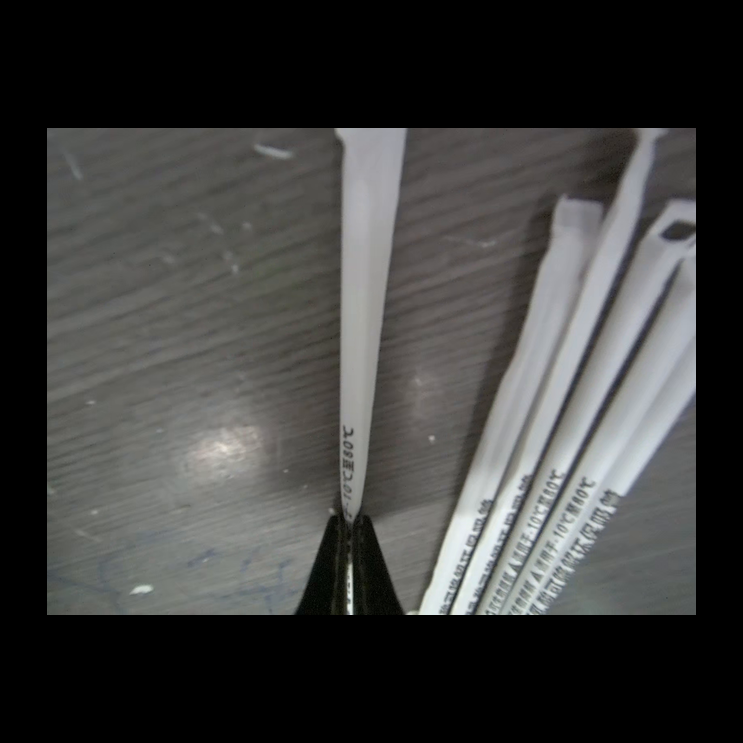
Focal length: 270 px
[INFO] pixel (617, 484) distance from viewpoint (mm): 99
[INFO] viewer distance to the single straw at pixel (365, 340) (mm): 69
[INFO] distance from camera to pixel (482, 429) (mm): 87
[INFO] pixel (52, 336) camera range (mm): 62
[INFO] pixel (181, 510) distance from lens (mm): 87
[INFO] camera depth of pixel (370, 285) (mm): 64
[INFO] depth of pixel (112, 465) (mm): 78
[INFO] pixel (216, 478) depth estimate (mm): 83
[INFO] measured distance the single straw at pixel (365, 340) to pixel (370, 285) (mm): 12
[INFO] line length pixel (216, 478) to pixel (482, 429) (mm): 85
